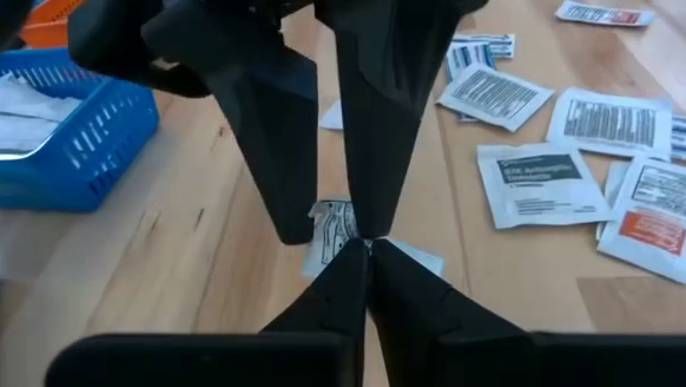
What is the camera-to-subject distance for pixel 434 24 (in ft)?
0.403

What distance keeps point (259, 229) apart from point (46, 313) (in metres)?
0.114

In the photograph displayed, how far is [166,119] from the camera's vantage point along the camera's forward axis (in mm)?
293

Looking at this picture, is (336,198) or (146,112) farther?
(146,112)

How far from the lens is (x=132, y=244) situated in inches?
8.31

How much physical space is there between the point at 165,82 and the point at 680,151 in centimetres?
24.8

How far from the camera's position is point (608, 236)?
6.76 inches

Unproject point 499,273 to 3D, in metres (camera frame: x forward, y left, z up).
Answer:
(0.170, -0.069, -0.035)

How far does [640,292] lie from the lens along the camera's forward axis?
156 mm

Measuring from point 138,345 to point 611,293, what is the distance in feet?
0.589

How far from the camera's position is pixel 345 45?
4.15 inches

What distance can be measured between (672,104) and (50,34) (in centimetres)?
45.2

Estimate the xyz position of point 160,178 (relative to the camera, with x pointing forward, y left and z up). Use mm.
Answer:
(246, 119, 10)

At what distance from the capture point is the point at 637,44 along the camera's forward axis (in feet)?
0.886

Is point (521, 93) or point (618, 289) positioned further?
point (521, 93)

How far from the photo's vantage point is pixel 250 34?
5.20 inches

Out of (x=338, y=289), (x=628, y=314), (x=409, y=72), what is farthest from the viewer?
(x=628, y=314)

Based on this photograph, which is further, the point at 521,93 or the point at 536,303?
the point at 521,93

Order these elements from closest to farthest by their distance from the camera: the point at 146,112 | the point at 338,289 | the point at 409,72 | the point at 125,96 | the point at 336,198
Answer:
the point at 338,289 → the point at 409,72 → the point at 336,198 → the point at 125,96 → the point at 146,112

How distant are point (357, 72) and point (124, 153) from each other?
208 mm

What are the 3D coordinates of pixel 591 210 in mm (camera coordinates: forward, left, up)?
(181, -117, -8)

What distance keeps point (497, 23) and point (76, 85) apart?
0.337m

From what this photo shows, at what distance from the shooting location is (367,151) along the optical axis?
0.111m
